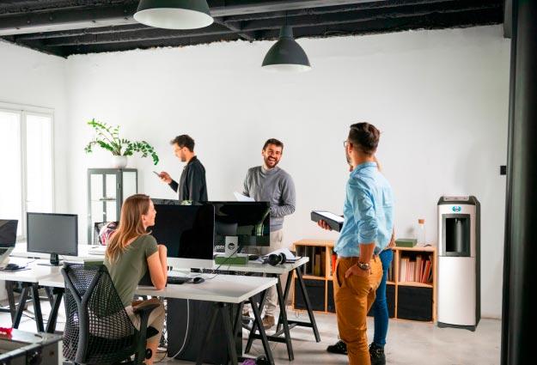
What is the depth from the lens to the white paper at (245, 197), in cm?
479.3
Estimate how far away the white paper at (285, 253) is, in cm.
470.7
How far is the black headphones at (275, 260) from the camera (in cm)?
447.7
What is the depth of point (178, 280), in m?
3.906
